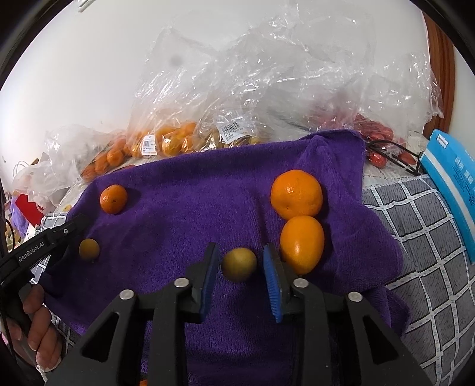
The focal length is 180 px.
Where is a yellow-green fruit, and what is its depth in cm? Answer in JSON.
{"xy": [238, 264], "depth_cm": 11.2}
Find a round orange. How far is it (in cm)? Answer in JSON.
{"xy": [296, 194], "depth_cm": 12.8}
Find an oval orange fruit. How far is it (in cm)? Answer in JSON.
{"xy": [302, 244], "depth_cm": 10.9}
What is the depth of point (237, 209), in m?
0.170
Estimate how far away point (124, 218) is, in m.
0.193
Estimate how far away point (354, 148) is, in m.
0.170
